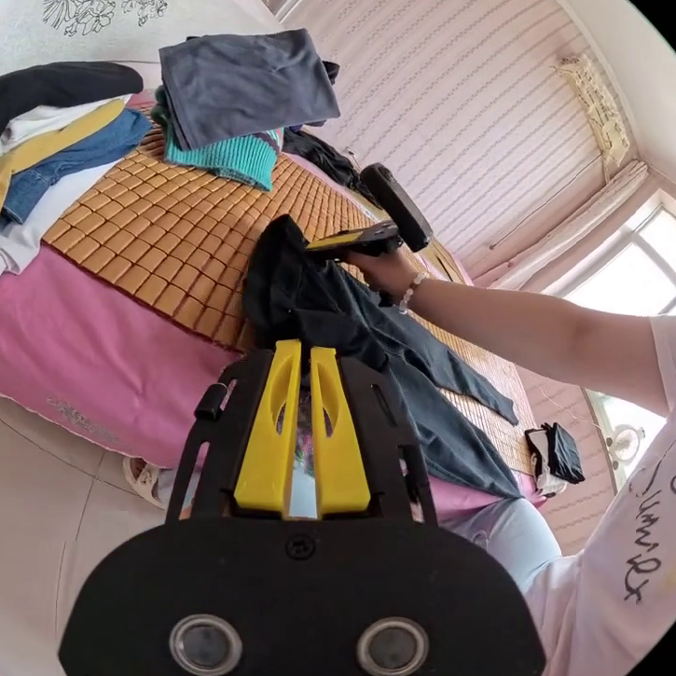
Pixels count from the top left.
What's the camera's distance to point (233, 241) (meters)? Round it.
0.4

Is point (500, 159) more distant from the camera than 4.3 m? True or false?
False

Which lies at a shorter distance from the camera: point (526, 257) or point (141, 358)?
point (141, 358)

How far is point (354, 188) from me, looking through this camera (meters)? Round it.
1.2

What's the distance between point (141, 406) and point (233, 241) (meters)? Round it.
0.3

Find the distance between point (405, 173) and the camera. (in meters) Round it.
1.9

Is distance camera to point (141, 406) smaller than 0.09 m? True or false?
False

